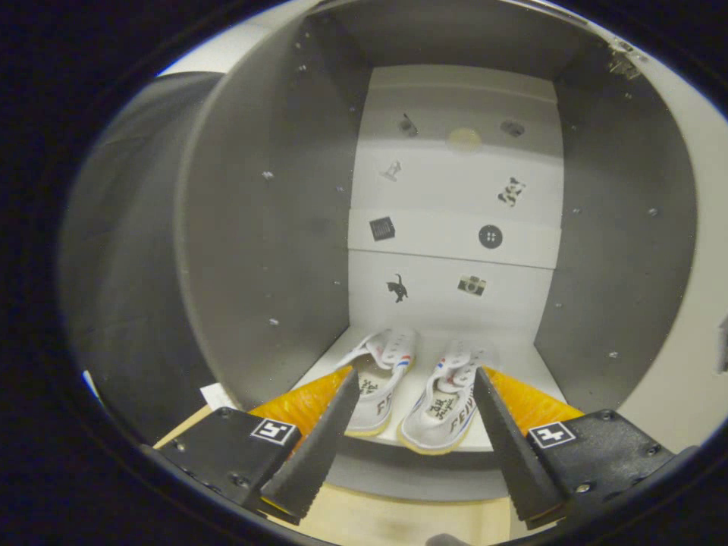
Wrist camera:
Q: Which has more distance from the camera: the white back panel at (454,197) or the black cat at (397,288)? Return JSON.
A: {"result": "black cat"}
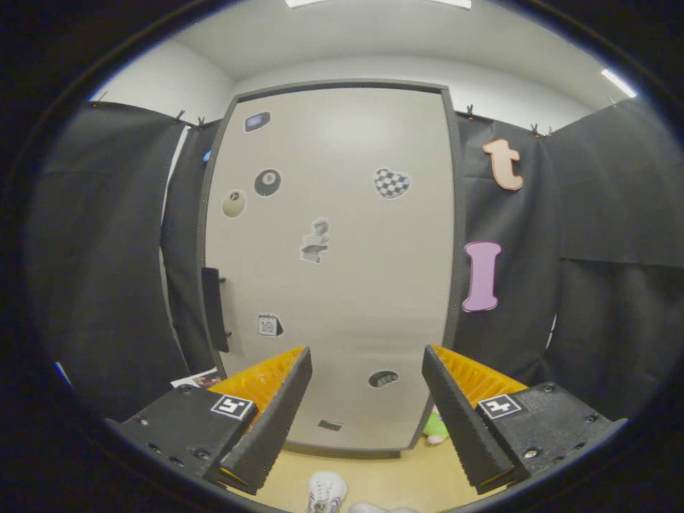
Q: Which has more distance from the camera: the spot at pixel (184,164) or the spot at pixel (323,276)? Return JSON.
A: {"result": "spot at pixel (184,164)"}
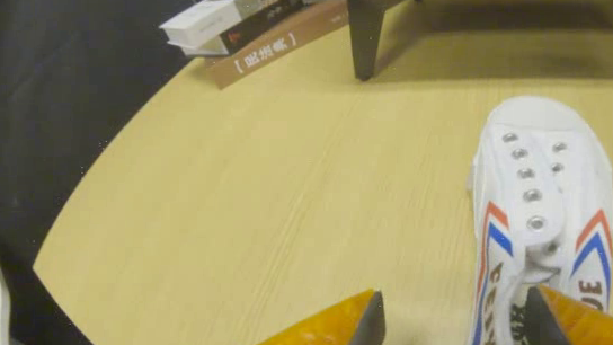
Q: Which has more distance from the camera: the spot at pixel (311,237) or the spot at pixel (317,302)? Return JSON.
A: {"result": "spot at pixel (311,237)"}
